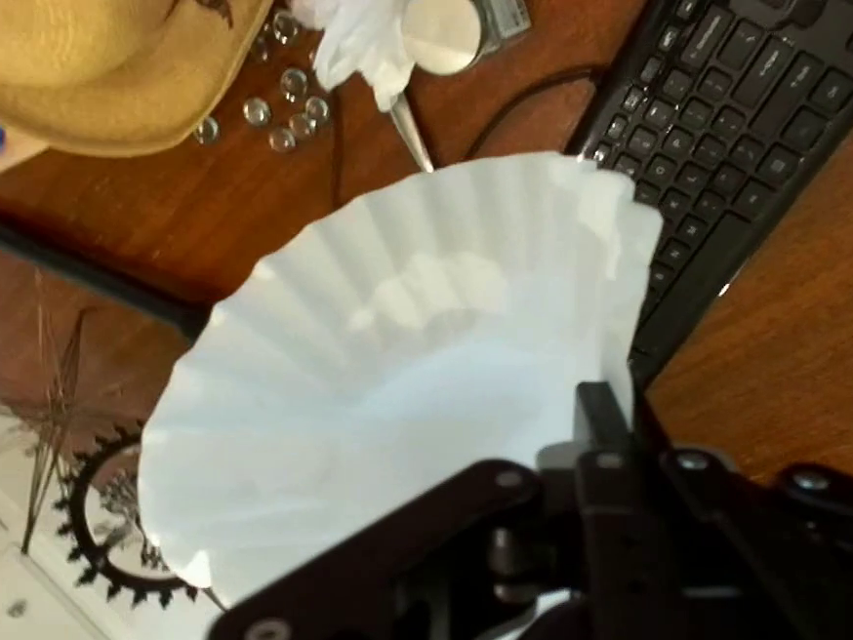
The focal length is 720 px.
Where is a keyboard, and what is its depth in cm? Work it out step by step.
Pixel: (746, 79)
Endpoints: (618, 54), (798, 195)
Span in the image = √((798 - 618)² + (195 - 54)²) = 229 px
True span ≈ 13.8 cm
Distance = focal length × true span / span in the image = 720 × 13.8 / 229 = 43.4 cm
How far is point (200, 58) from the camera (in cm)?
49.3
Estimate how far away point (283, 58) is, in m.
0.492
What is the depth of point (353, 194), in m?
0.529
